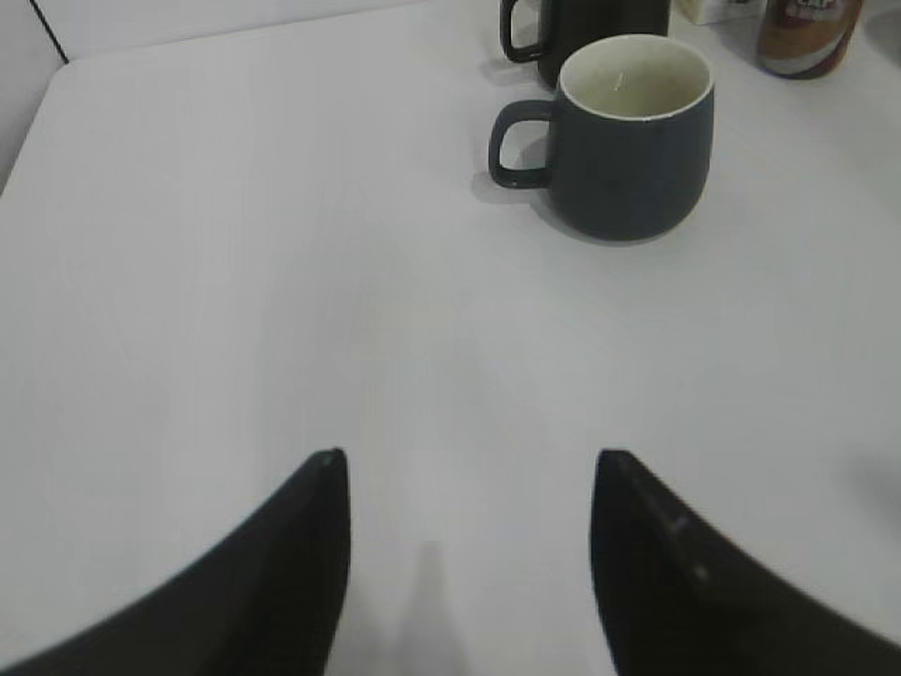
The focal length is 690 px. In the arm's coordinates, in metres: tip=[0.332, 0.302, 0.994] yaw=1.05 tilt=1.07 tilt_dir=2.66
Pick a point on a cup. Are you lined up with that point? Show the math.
Cup: at (627, 95)
Going straight down, the gripper lands: below the picture
Offset right in the picture: about 0.087 m
Offset up in the picture: about 0.303 m
Picture right, in the arm's axes = (cos(yaw), sin(yaw)) = (cos(1.05), sin(1.05)) = (0.498, 0.867)
Picture up, in the arm's axes = (-sin(yaw), cos(yaw)) = (-0.867, 0.498)
Move = offset right * picture right + offset up * picture up = 0.087 * (0.498, 0.867) + 0.303 * (-0.867, 0.498) = (-0.219, 0.226) m
Goal = tip + move = (0.332, 0.302) + (-0.219, 0.226) = (0.113, 0.528) m
Distance to move = sqrt((-0.219)^2 + 0.226^2) = 0.315 m
Lined up (within 0.02 m)? 0.315 >= 0.02, so no
